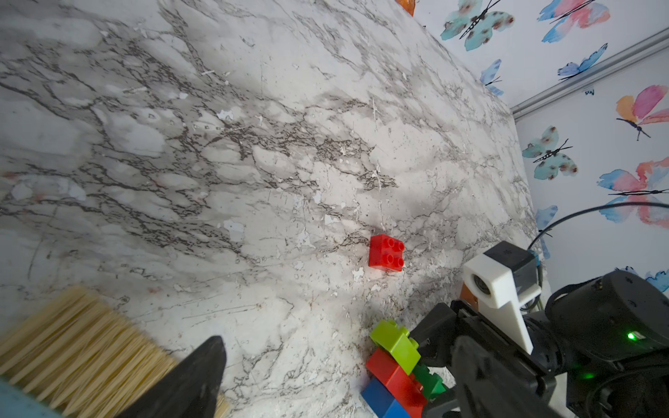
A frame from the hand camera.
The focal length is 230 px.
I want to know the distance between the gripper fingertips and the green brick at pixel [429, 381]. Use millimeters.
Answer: About 171 mm.
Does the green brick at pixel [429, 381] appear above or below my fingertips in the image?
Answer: Below.
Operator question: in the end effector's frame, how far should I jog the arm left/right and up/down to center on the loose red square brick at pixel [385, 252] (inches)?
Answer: 2.0 in right and 2.2 in down.
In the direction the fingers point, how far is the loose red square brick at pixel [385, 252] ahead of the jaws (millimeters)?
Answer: About 136 mm.
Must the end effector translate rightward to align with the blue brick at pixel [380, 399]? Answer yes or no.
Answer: Yes.
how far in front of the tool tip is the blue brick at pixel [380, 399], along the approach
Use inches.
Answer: About 2.0 in.
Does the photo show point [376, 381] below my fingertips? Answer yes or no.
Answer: Yes.
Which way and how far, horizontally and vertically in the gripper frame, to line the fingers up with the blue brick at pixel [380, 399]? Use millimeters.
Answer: 37 mm right and 136 mm down.
